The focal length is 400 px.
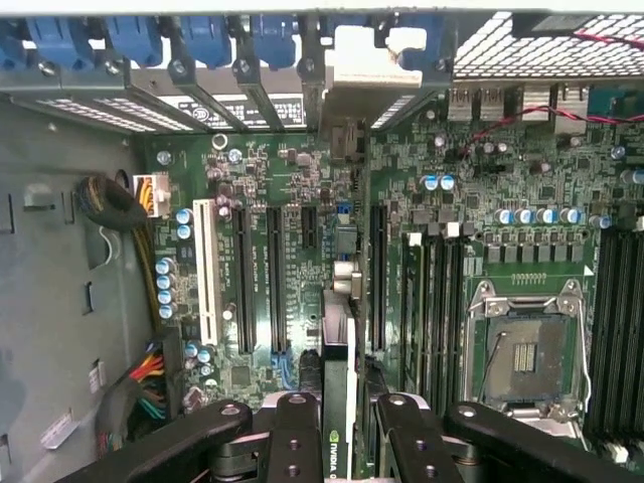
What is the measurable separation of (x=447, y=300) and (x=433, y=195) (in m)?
0.065

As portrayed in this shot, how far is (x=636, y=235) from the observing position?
0.765 ft

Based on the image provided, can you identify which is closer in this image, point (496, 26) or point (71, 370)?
point (496, 26)

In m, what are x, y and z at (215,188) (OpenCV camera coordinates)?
(-0.062, -0.034, 0.235)

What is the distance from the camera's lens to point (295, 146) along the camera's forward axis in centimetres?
23.3

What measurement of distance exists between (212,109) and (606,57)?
0.542ft

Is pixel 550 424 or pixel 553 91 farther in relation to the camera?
pixel 550 424

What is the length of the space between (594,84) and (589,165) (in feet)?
0.173

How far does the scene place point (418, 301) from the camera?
0.803 feet

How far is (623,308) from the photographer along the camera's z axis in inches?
9.77

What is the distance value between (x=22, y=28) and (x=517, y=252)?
251 mm

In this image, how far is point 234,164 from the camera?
0.764 ft

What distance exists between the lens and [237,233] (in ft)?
0.754

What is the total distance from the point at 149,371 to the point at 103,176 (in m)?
0.106

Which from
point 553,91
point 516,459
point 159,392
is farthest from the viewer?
point 159,392

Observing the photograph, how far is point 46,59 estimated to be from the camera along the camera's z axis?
4.62 inches

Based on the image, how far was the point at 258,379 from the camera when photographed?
25.1 cm

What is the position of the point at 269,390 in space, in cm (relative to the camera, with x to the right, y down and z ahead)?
(-3.3, 9.2, 25.2)

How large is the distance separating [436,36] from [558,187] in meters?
0.172

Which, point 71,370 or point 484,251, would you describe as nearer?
point 71,370

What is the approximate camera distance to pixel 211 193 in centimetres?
23.5

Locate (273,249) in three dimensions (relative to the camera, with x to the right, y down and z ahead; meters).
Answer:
(-0.029, 0.002, 0.239)

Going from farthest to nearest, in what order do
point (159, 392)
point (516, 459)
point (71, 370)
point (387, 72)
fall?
1. point (159, 392)
2. point (71, 370)
3. point (387, 72)
4. point (516, 459)
